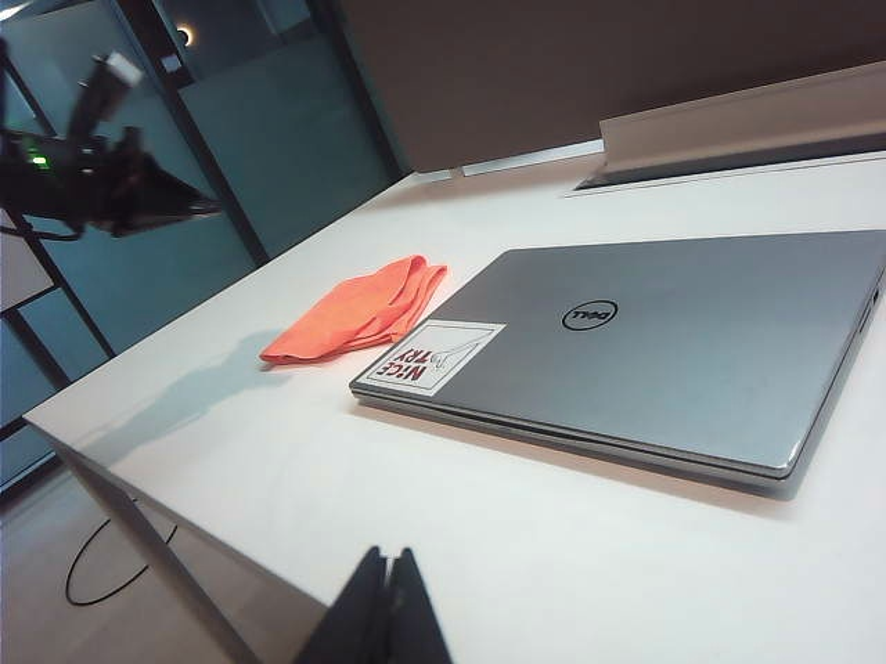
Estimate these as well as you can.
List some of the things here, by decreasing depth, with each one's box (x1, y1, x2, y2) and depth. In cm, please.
- orange cloth: [260, 256, 447, 364], 63.8 cm
- gray laptop: [350, 231, 886, 487], 35.1 cm

